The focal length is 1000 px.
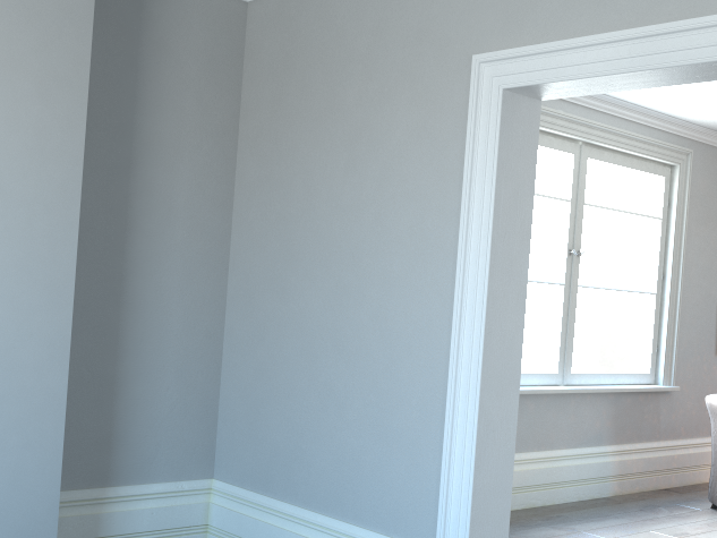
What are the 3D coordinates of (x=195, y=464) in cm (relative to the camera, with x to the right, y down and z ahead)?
(-77, 93, 476)

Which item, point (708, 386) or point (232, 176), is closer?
point (232, 176)

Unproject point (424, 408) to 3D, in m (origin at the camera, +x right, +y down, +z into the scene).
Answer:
(0.25, 0.53, 3.81)

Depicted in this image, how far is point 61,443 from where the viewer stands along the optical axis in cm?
402

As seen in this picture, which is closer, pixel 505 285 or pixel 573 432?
pixel 505 285

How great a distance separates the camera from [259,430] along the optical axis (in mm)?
4583

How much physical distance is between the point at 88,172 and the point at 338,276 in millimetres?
1169

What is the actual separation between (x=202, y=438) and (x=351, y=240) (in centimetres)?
131

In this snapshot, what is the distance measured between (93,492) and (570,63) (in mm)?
2707

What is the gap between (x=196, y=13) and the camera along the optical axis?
4.70 m

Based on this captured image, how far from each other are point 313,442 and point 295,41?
5.90 feet

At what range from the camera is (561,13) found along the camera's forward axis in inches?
136

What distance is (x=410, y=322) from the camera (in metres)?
3.90

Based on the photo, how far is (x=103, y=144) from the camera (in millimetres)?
4410

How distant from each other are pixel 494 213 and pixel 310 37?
1398mm

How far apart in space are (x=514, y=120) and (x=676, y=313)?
433 centimetres

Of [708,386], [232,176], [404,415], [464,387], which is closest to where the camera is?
[464,387]

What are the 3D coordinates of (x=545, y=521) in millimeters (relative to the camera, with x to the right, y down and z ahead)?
(1134, 1532, 6014)

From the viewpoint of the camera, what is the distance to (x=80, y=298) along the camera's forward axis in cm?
436

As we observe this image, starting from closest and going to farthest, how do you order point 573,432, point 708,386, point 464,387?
point 464,387 → point 573,432 → point 708,386

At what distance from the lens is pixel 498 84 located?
11.9 ft

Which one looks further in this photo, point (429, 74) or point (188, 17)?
point (188, 17)

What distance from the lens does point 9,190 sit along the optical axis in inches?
152
